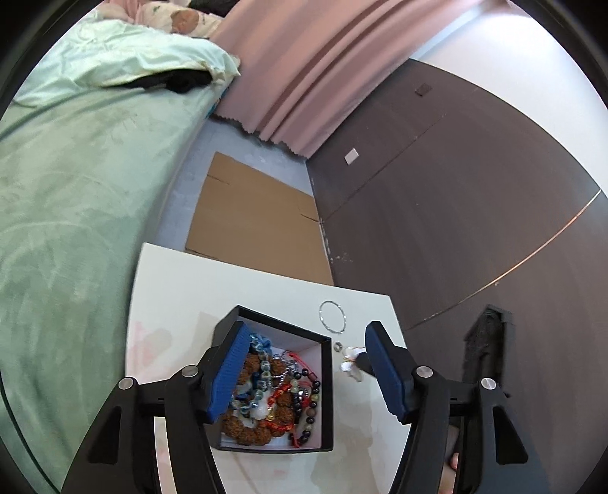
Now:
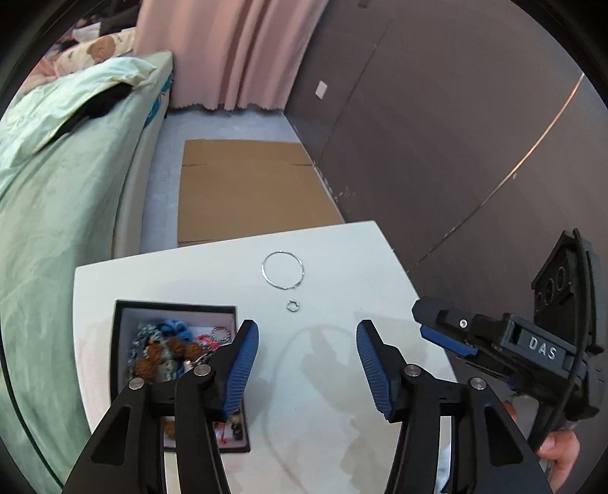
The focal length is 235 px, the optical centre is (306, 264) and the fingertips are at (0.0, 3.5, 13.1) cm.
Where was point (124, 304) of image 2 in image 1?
[242, 312]
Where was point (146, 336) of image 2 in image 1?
[250, 344]
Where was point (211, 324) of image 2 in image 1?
[284, 347]
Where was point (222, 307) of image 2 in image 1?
[317, 335]
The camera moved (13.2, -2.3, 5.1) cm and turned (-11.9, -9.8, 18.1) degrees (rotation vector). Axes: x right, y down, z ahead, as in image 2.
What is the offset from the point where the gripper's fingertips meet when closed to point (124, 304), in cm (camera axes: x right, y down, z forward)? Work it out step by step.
Same point in image 1: (242, 312)
Lens distortion: too large to triangulate
Depth by eye ≈ 14.0 cm
Right of the camera ≈ -14.2 cm
Down from the camera ≈ 3.2 cm
From the fingertips = (right, down, depth) - fingertips = (-14.2, 3.2, 14.0) - (0.0, 3.5, 13.1) = (-14.2, -0.3, 0.9) cm
Between the fingers? no
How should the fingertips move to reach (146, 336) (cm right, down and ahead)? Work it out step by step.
Same point in image 1: (250, 344)
Lens distortion: too large to triangulate
Depth by eye ≈ 16.0 cm
Right of the camera ≈ -13.7 cm
Down from the camera ≈ 6.2 cm
From the fingertips = (right, down, depth) - fingertips = (-13.7, 6.2, 16.0) - (0.0, 3.5, 13.1) = (-13.7, 2.7, 2.9) cm
Between the fingers? no
